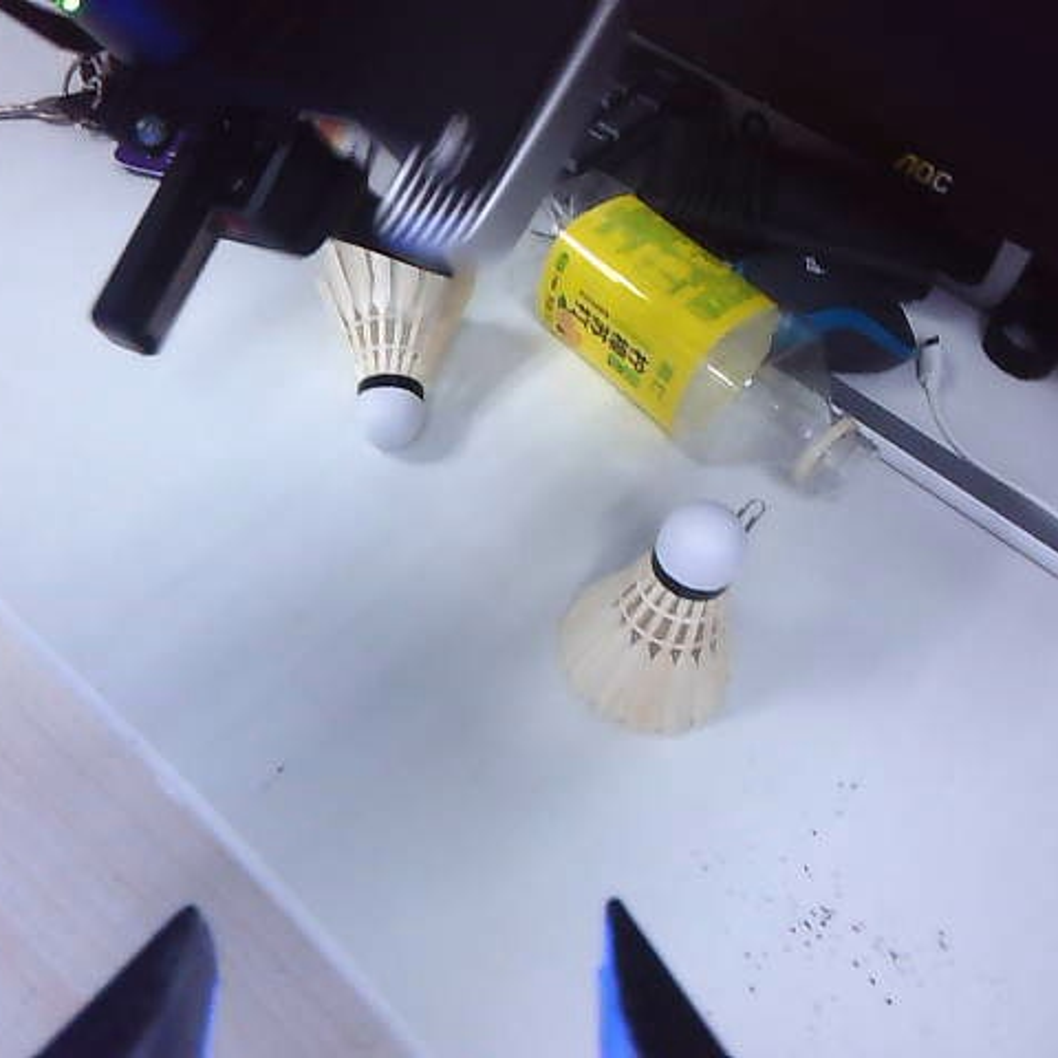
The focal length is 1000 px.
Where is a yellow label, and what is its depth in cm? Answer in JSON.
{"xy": [635, 296], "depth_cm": 39.8}
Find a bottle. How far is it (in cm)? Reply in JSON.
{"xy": [724, 369], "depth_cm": 39.5}
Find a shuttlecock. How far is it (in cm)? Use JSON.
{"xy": [644, 651], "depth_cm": 32.8}
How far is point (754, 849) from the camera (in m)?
0.324
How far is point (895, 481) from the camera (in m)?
0.430
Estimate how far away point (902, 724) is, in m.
0.360
